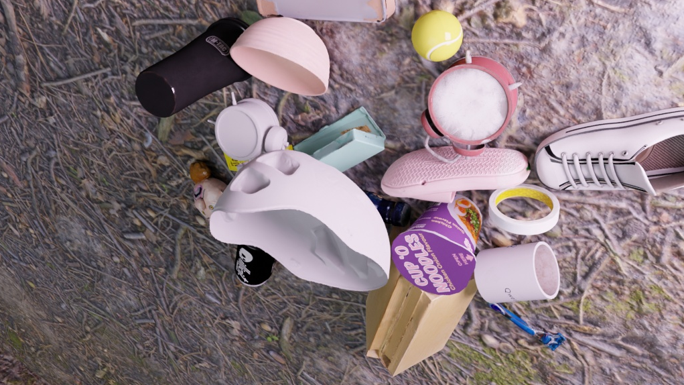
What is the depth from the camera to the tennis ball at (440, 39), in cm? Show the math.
Edge pixels: (411, 35), (463, 35)
True size across the view ~ 6.7 cm
Size in the image = 463 - 411 = 52 px
Focal length ~ 610 px
Distance from the camera = focal length * true size / size in the image = 610 * 6.7 / 52 = 78.6 cm
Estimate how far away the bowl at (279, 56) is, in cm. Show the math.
Edge pixels: (230, 56), (329, 56)
True size across the view ~ 14.5 cm
Size in the image = 329 - 230 = 99 px
Distance from the camera = focal length * true size / size in the image = 610 * 14.5 / 99 = 89.3 cm
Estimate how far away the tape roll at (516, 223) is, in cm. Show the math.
Edge pixels: (488, 209), (559, 209)
True size across the view ~ 9.9 cm
Size in the image = 559 - 488 = 71 px
Distance from the camera = focal length * true size / size in the image = 610 * 9.9 / 71 = 85.1 cm
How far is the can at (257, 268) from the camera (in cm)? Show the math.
Edge pixels: (253, 246), (253, 286)
True size across the view ~ 8.0 cm
Size in the image = 286 - 246 = 40 px
Distance from the camera = focal length * true size / size in the image = 610 * 8.0 / 40 = 122.0 cm
